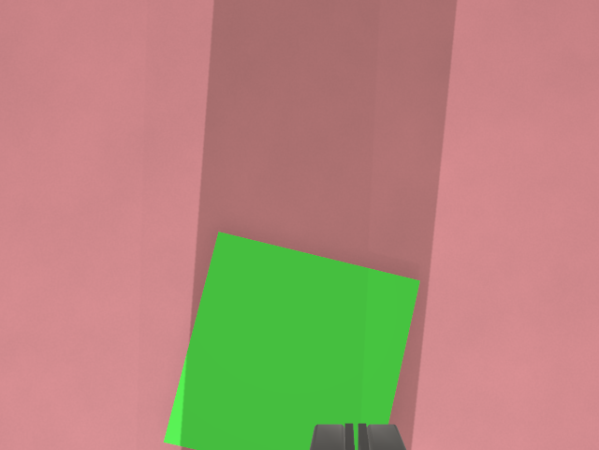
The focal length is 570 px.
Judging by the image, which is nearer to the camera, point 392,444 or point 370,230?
point 392,444

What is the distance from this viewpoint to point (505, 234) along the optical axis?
0.695ft

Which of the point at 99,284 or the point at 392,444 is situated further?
the point at 99,284

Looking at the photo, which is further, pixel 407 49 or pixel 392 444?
pixel 407 49

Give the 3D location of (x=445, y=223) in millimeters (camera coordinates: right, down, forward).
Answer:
(55, -1, 212)

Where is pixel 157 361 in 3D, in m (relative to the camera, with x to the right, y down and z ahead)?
(-0.051, 0.049, 0.207)

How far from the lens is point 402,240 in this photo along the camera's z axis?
211 mm

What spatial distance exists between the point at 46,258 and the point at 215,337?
0.07 m

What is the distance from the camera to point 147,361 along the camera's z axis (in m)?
0.21

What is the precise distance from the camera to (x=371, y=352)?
0.20 m

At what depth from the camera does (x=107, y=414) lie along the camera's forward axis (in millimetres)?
205

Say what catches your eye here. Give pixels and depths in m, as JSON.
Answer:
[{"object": "tile", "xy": [288, 349], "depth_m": 0.205}]

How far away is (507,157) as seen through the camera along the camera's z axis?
0.21m

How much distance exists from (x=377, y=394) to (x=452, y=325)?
37 millimetres

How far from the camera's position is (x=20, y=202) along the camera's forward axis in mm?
212

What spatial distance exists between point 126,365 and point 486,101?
16.6 centimetres

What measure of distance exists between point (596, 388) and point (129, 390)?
17.1cm

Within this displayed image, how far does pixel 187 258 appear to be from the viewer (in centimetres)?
21.0
